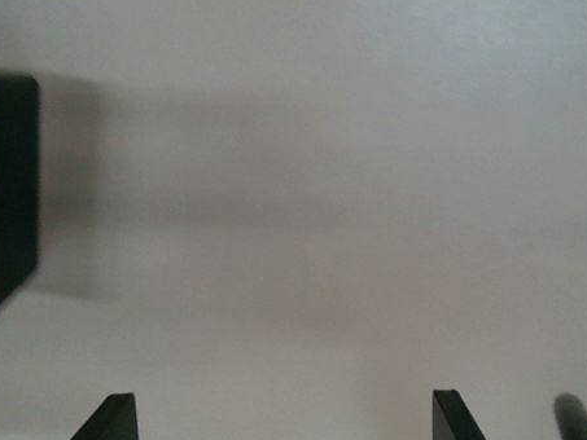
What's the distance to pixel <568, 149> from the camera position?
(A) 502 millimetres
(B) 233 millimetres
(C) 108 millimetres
A
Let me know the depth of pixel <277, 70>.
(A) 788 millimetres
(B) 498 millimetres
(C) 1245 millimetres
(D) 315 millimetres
B
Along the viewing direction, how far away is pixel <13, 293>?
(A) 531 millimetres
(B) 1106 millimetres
A
